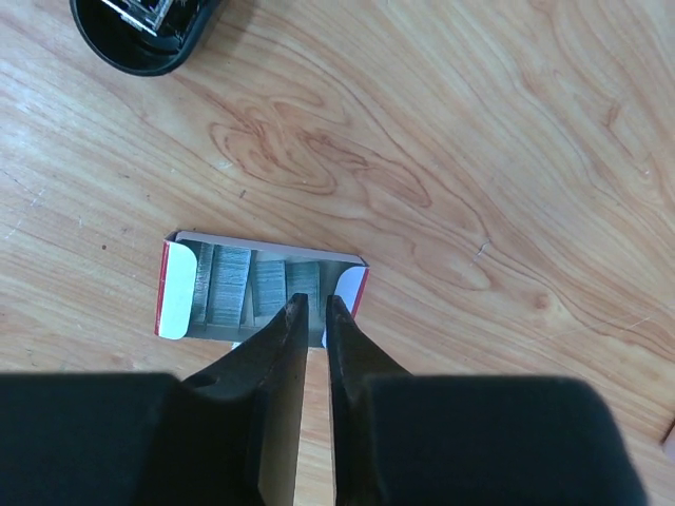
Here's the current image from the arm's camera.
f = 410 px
less depth (the spot at pixel (628, 237) vs the spot at pixel (227, 245)) = the spot at pixel (227, 245)
range to the spot at pixel (455, 362) = 19.6 centimetres
the spot at pixel (210, 182) or the spot at pixel (469, 264) nearer camera = the spot at pixel (210, 182)
estimated depth of the spot at pixel (419, 44) = 13.0 centimetres
camera depth of the spot at pixel (80, 163) = 12.6 centimetres
3D dist the spot at pixel (628, 237) to the spot at pixel (227, 245) = 17.5 centimetres
